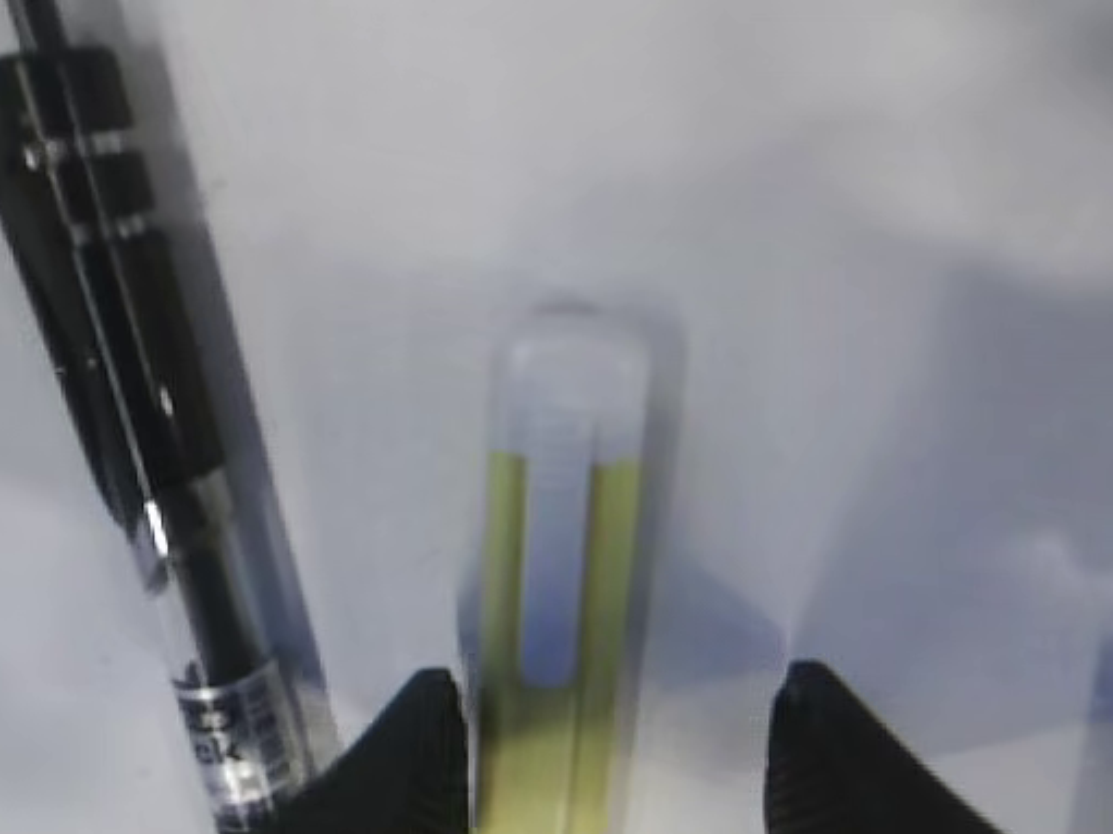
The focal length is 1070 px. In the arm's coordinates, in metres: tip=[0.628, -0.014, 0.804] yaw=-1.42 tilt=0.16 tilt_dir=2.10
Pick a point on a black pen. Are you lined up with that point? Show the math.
Black pen: at (57, 164)
Going straight down, the gripper lands at: (610, 695)
Offset right in the picture ~ -0.052 m
Offset up in the picture ~ 0.057 m
Picture right, in the arm's axes = (cos(yaw), sin(yaw)) = (cos(-1.42), sin(-1.42)) = (0.150, -0.989)
Picture up, in the arm's axes = (-sin(yaw), cos(yaw)) = (0.989, 0.150)
Move = offset right * picture right + offset up * picture up = -0.052 * (0.150, -0.989) + 0.057 * (0.989, 0.150) = (0.049, 0.060) m
Goal = tip + move = (0.628, -0.014) + (0.049, 0.060) = (0.677, 0.046) m
Length of the move = sqrt(0.049**2 + 0.060**2) = 0.077 m
Lined up (within 0.02 m)? 0.077 >= 0.02, so no
